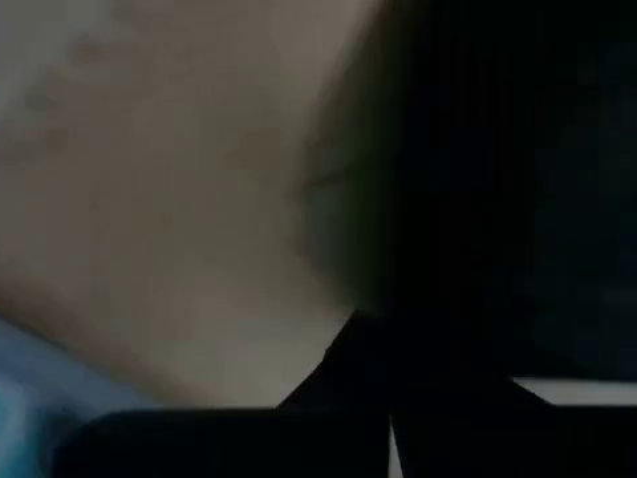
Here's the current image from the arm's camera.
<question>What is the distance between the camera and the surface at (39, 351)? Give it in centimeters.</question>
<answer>Roughly 10.9cm.</answer>
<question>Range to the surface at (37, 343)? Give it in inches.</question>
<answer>The depth is 4.3in.</answer>
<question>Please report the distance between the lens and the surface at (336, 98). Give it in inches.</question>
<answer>Its depth is about 4.1in.</answer>
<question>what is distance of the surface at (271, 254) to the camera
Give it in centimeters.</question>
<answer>Depth: 11.2cm.</answer>
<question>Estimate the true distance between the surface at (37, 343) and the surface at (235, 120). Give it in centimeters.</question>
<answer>Looks like 7.4cm.</answer>
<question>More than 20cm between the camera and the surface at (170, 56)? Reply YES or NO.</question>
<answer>NO</answer>
